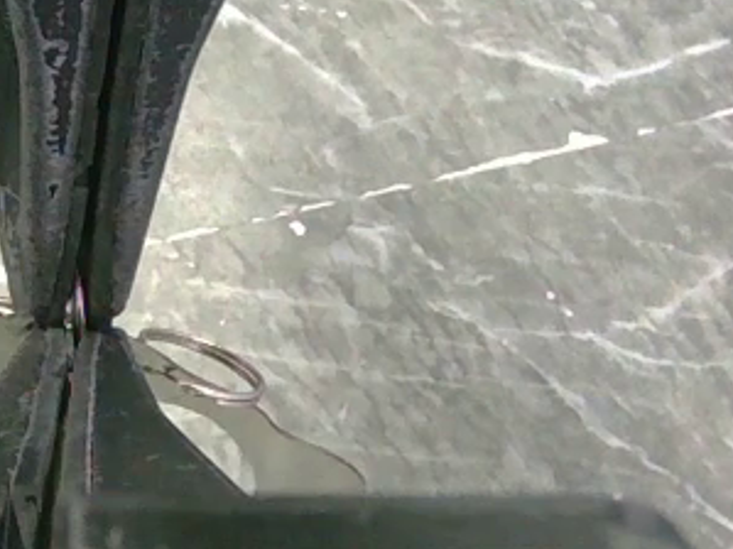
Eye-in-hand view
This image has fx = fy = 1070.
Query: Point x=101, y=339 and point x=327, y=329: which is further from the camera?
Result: Point x=327, y=329 lies farther out.
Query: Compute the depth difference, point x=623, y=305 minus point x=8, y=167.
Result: 0.403 metres.
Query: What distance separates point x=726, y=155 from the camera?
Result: It's 0.595 metres away.
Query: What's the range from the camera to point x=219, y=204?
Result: Maybe 0.484 metres.
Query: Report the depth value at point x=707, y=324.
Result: Somewhere near 0.548 metres.
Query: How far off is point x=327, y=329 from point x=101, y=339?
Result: Around 0.348 metres.
